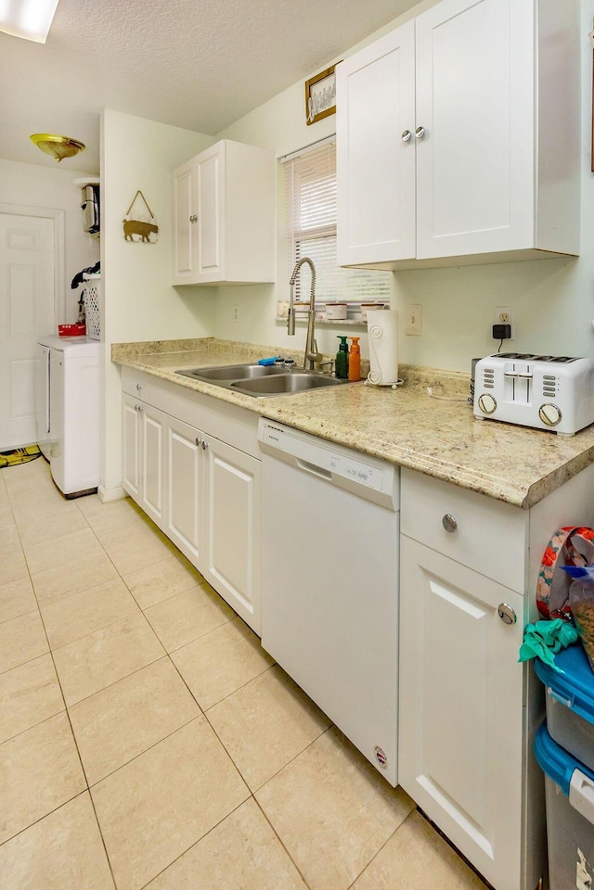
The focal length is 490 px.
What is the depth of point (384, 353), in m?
1.771
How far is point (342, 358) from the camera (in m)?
2.079
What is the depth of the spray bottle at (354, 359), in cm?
201.6
